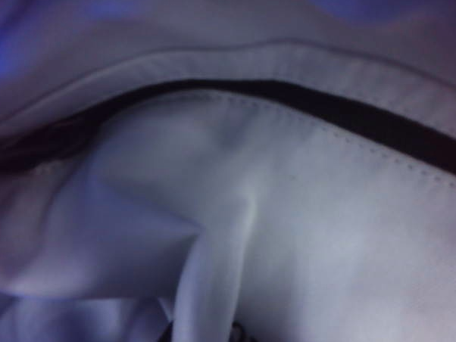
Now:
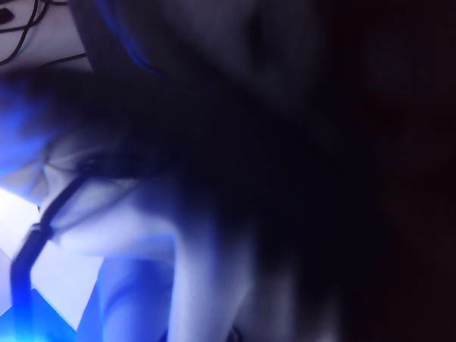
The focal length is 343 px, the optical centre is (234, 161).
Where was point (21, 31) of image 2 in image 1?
out of view
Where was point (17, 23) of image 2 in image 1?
out of view
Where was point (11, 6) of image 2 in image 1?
out of view
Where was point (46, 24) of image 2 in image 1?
out of view
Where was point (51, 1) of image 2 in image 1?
out of view
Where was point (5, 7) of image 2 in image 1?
out of view
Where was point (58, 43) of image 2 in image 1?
out of view
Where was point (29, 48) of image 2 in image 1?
out of view
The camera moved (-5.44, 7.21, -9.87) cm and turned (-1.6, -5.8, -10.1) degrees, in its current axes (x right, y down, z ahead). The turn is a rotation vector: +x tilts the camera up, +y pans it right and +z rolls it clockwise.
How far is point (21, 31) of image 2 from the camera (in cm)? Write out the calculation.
In image 1: out of view, so can't triangulate
Estimated depth ≈ 46.5 cm
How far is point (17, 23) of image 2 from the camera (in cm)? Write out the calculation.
In image 1: out of view, so can't triangulate
Estimated depth ≈ 46.9 cm
